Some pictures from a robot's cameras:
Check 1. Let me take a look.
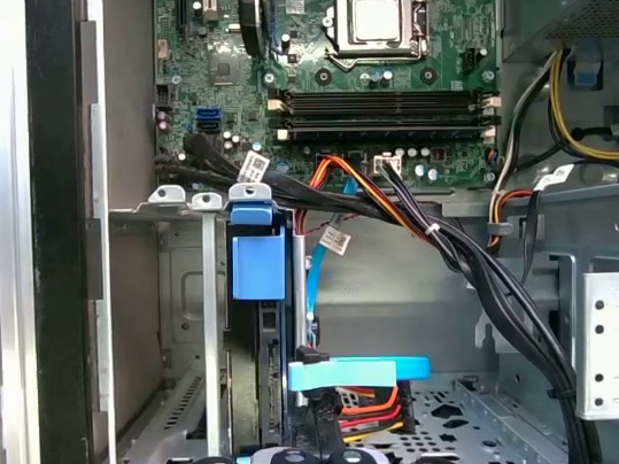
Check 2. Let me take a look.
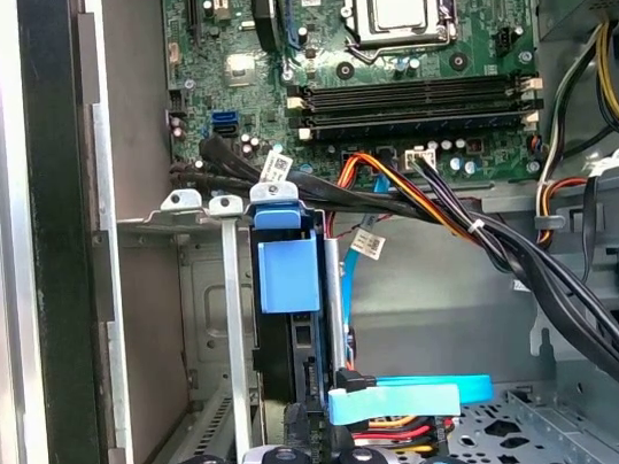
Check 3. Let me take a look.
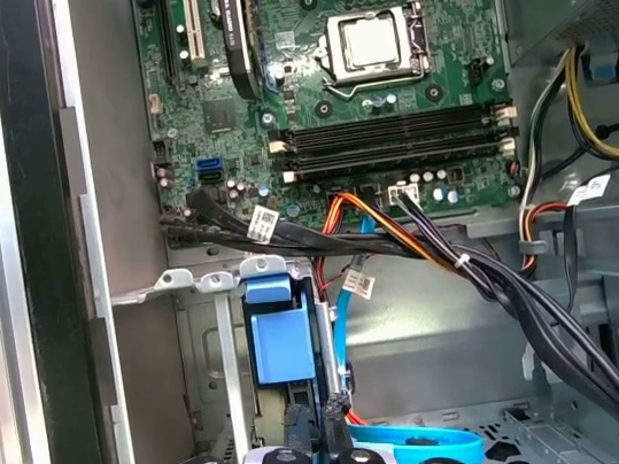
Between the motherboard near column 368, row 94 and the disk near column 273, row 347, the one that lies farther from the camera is the motherboard.
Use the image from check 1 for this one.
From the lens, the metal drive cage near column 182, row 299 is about 33.7 centimeters away.
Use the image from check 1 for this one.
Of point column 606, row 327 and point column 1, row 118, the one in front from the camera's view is point column 606, row 327.
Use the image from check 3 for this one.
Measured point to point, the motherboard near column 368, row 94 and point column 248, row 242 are 13.9 centimeters apart.
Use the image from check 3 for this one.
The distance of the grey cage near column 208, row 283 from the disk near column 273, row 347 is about 3.5 centimeters.
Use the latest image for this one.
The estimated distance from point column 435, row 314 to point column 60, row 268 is 25.6 centimeters.
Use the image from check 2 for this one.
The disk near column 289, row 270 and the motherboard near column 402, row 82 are 19.4 centimeters apart.
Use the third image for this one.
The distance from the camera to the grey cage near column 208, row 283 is 17.0 centimeters.
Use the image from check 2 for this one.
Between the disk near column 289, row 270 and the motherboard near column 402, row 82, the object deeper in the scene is the motherboard.
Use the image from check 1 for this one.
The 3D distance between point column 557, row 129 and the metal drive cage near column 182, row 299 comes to 28.8 centimeters.
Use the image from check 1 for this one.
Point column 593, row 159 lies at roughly 30.2 centimeters from the camera.
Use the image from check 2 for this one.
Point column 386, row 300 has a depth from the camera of 32.4 centimeters.
